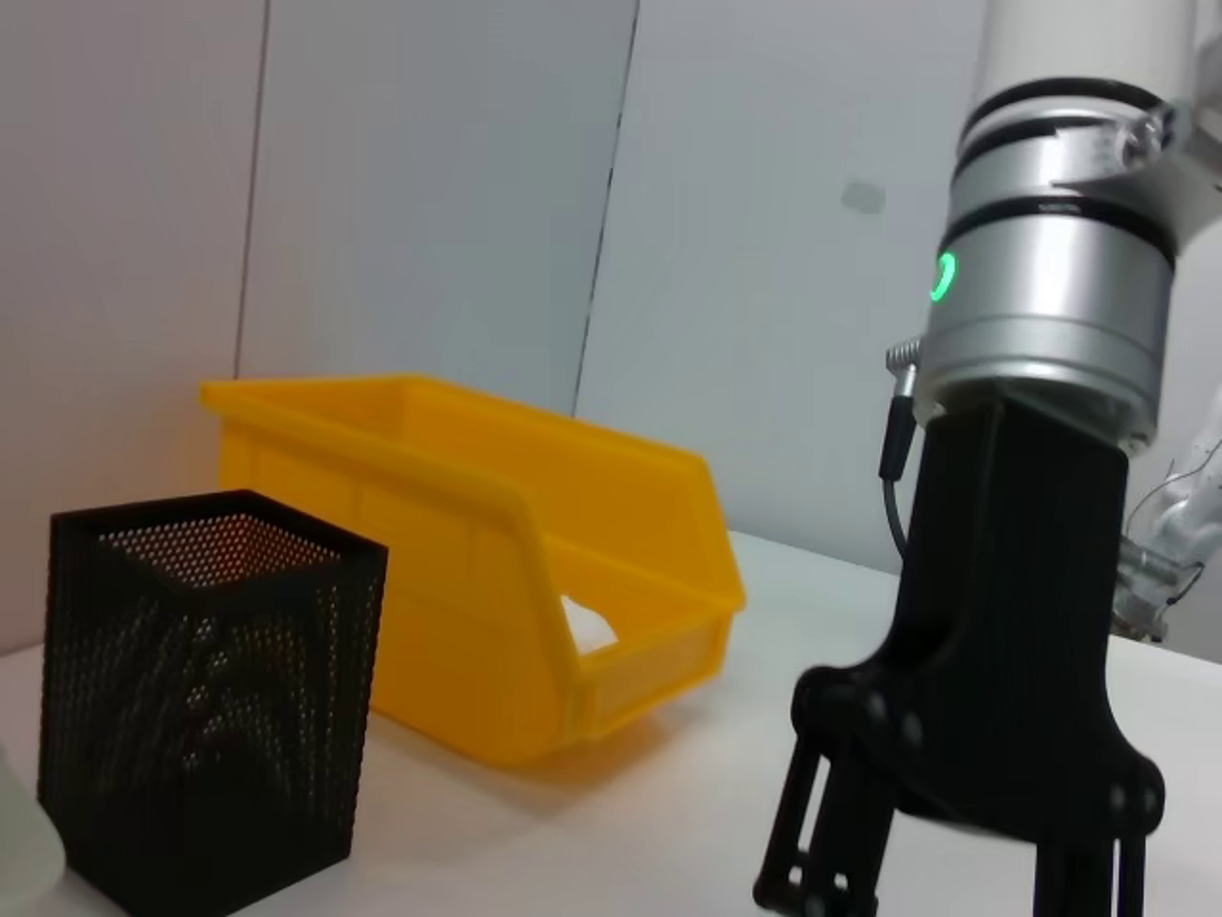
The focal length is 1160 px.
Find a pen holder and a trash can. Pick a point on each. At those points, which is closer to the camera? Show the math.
Pen holder: at (203, 705), depth: about 32.6 cm
Trash can: at (478, 535), depth: about 44.7 cm
Comparison: 32.6 < 44.7
Answer: pen holder
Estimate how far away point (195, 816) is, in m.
0.334
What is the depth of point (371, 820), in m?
0.420
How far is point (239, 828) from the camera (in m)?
0.349
